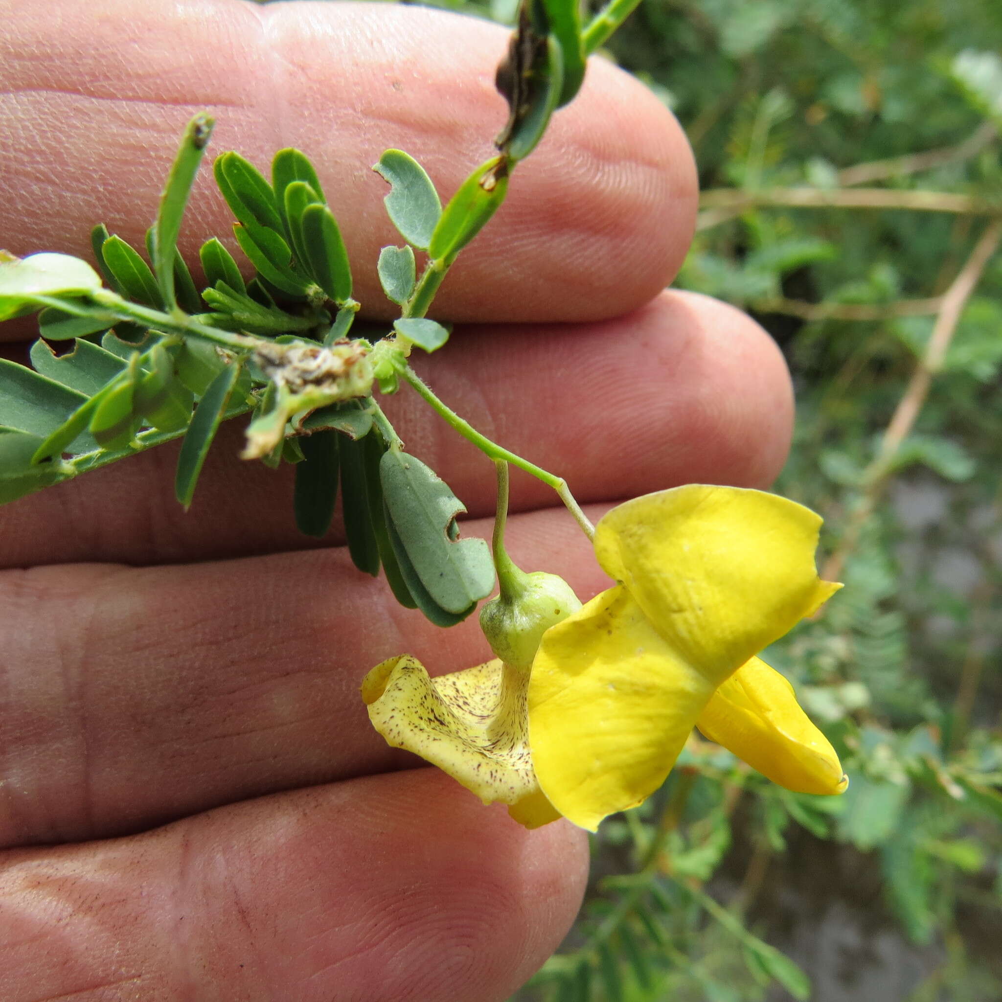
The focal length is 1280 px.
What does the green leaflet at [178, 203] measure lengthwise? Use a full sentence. Physically, the green leaflet at [178, 203] is about 1.2 centimeters in length.
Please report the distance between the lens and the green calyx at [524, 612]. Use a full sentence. The camera is separated from the green calyx at [524, 612] by 10.2 centimeters.
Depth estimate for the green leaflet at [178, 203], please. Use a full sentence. Along the camera's viewing axis, the green leaflet at [178, 203] is 8.5 centimeters out.
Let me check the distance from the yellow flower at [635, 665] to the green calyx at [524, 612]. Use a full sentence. The segment joining the yellow flower at [635, 665] and the green calyx at [524, 612] has a length of 1.4 centimeters.
